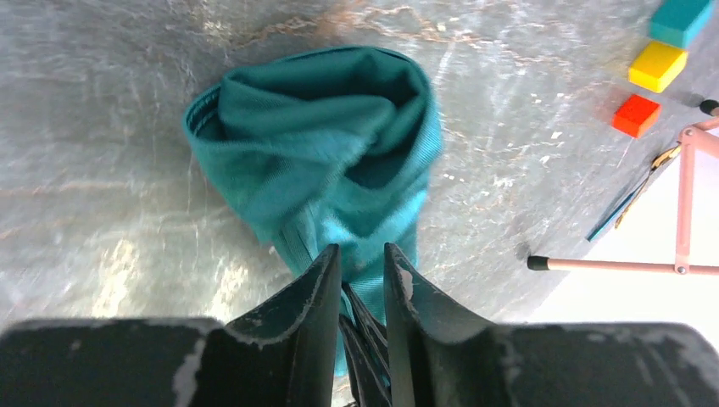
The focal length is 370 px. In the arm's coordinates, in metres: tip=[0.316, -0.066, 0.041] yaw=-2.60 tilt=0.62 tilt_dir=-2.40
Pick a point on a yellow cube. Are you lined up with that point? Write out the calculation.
Yellow cube: pixel (660, 63)
Spot straight below the gripper: (347, 236)
Error right in the picture ≈ 0.294 m
Error up in the picture ≈ 0.000 m
Picture right, in the arm's axes = (cos(yaw), sin(yaw)) = (cos(-2.60), sin(-2.60)) = (-0.857, -0.516)
Picture up, in the arm's axes = (-sin(yaw), cos(yaw)) = (0.516, -0.857)
Move = error right × picture right + error up × picture up = 0.294 × (-0.857, -0.516) + 0.000 × (0.516, -0.857) = (-0.252, -0.152) m
Target = tip + move = (0.316, -0.066) + (-0.252, -0.152) = (0.064, -0.218) m
Length of the move = √((-0.252)² + (-0.152)²) = 0.294 m
Lined up (within 0.02 m)? 0.294 ≥ 0.02, so no
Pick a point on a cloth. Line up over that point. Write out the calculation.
Cloth: pixel (313, 131)
Spot straight below the gripper: (347, 236)
Error right in the picture ≈ -0.008 m
Error up in the picture ≈ 0.051 m
Picture right, in the arm's axes = (cos(yaw), sin(yaw)) = (cos(-2.60), sin(-2.60)) = (-0.857, -0.516)
Picture up, in the arm's axes = (-sin(yaw), cos(yaw)) = (0.516, -0.857)
Move = error right × picture right + error up × picture up = -0.008 × (-0.857, -0.516) + 0.051 × (0.516, -0.857) = (0.033, -0.040) m
Target = tip + move = (0.316, -0.066) + (0.033, -0.040) = (0.349, -0.106) m
Length of the move = √(0.033² + (-0.040)²) = 0.052 m
Lined up before moving (within 0.02 m)? 0.052 ≥ 0.02, so no
